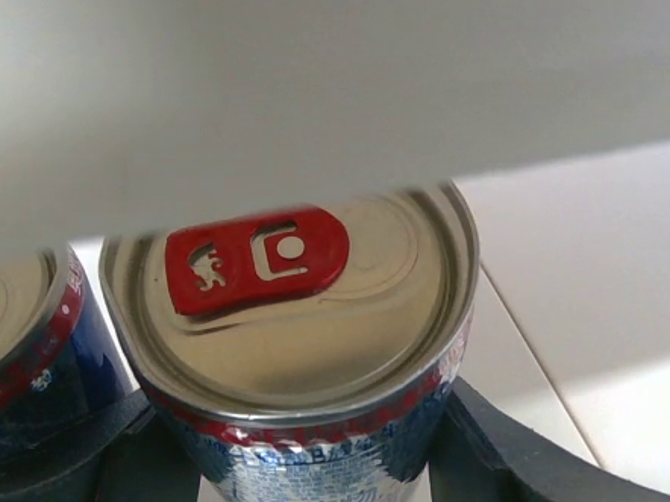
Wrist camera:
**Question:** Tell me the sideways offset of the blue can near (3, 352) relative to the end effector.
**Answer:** left by 4.3 centimeters

